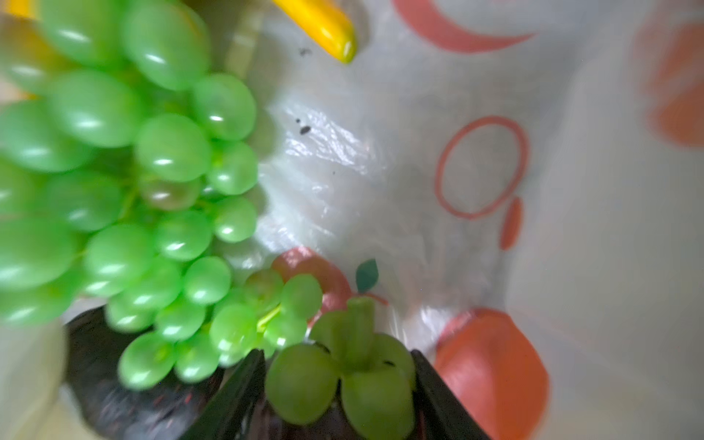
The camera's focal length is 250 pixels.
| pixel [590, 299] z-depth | 92 millimeters |
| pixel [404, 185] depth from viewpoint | 95 millimeters |
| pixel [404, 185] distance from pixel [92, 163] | 105 millimeters |
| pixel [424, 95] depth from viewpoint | 84 millimeters |
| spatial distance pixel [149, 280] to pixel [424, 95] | 116 millimeters |
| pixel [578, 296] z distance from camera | 93 millimeters |
